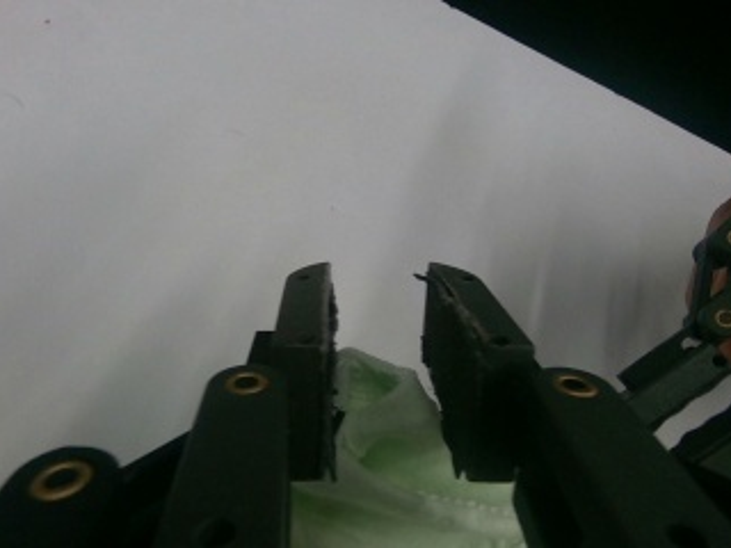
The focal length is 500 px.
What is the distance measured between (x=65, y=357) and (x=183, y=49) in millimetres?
150

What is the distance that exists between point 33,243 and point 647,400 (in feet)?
0.602

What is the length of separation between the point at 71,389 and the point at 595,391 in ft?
0.417

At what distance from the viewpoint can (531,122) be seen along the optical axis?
0.288 metres

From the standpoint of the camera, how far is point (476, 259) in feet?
0.709

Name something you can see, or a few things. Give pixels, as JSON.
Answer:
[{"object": "green cloth", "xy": [389, 455]}]

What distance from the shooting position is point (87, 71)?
19.1 centimetres

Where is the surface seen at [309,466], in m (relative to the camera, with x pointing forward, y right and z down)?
(0.079, -0.009, 0.031)

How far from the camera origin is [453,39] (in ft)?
0.992

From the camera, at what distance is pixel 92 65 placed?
0.636 feet

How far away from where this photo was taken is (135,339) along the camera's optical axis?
14.3 centimetres

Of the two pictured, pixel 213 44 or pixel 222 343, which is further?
pixel 213 44

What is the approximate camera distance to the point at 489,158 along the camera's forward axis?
255 mm

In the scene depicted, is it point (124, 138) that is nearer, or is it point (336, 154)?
point (124, 138)

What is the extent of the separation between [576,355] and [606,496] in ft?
0.552

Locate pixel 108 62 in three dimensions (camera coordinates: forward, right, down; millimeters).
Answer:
(198, -106, -87)

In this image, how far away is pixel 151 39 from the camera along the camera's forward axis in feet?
0.698

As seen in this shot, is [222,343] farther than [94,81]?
No
